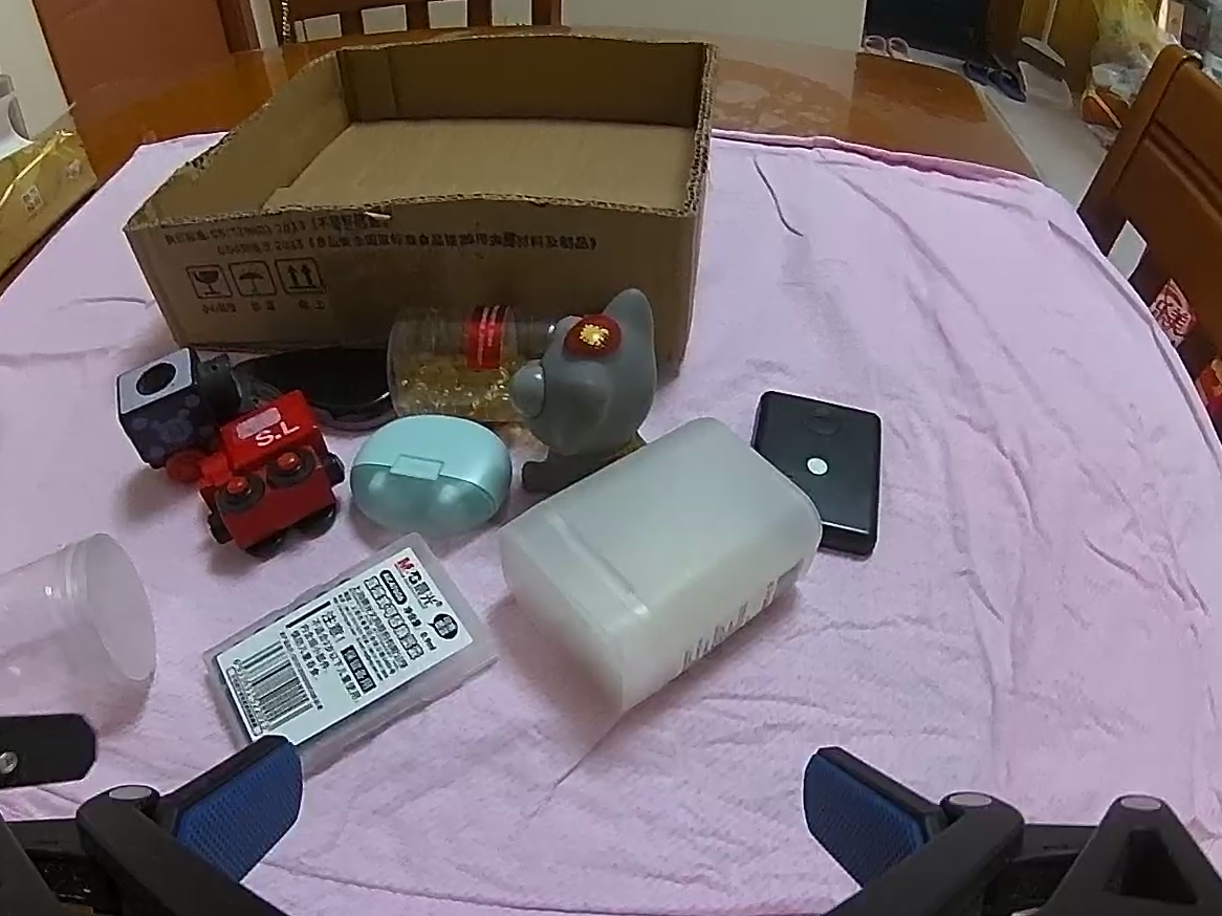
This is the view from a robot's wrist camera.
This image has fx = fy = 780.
From the image, the width of the white frosted container seen at (648, 561) is estimated at 0.085 metres.
Between the red toy train seen at (264, 471) and the cardboard box seen at (531, 173), the more distant from the lens is the cardboard box.
The real width of the teal case seen at (433, 476) is roughly 0.058 metres.
The depth at the grey figurine seen at (584, 399) is 0.226 metres.
